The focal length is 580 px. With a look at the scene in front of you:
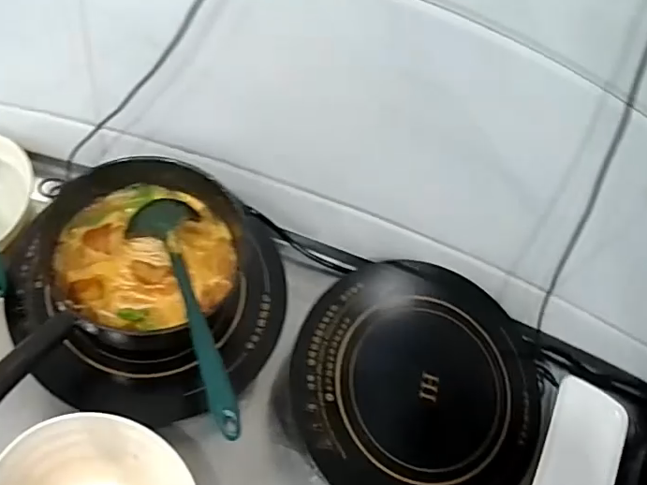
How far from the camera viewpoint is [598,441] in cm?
73.2

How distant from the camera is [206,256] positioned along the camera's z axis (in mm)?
612

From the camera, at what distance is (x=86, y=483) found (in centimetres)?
54.0

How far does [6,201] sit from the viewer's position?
0.685 meters

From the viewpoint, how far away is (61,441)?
51.8cm

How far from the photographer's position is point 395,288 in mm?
712

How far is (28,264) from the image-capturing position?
59.9 centimetres

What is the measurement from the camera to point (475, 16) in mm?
449

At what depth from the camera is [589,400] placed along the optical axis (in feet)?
2.494
